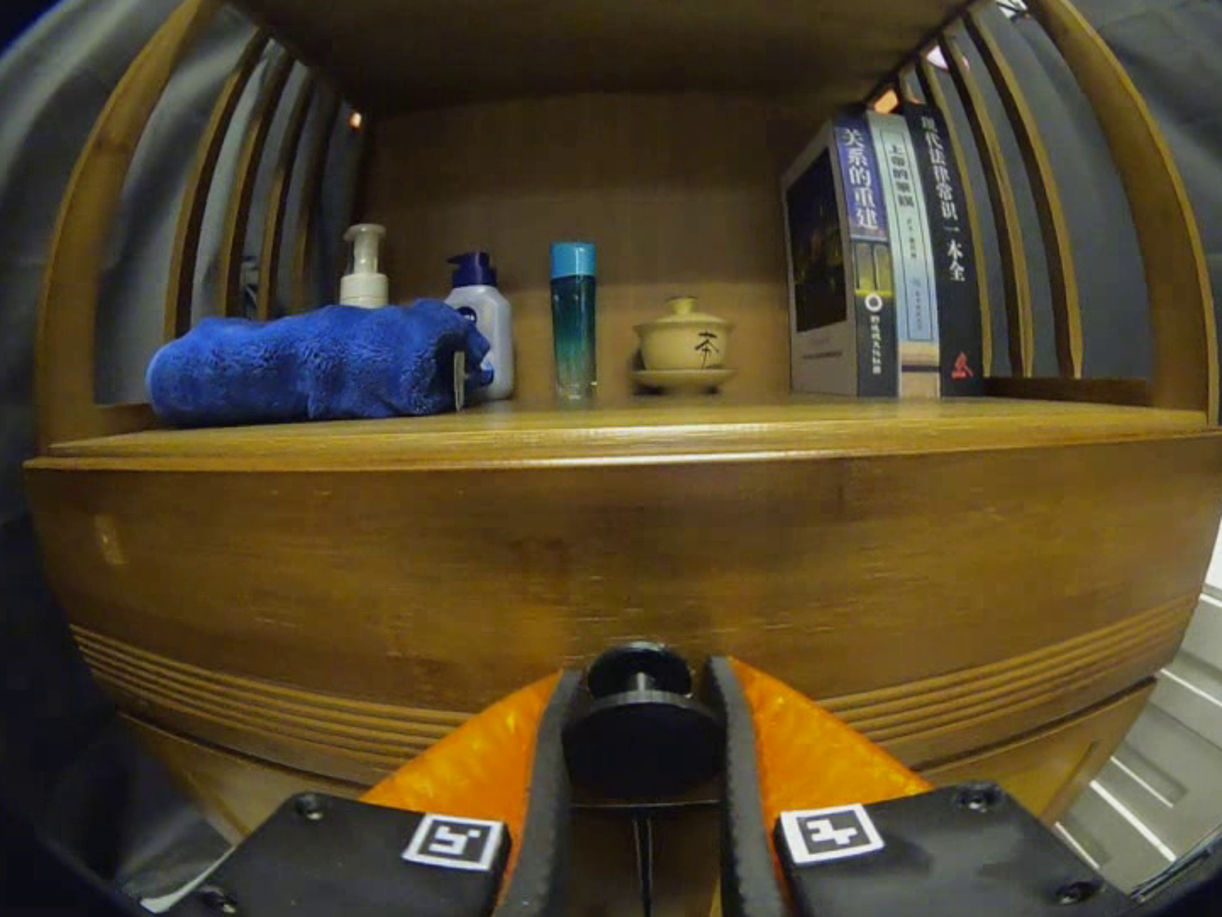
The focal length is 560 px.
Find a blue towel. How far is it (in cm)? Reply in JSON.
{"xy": [339, 361], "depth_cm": 22.2}
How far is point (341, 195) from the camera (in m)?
0.432
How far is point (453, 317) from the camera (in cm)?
28.5
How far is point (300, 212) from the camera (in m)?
0.364
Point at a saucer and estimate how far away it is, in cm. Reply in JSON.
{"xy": [672, 378], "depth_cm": 44.2}
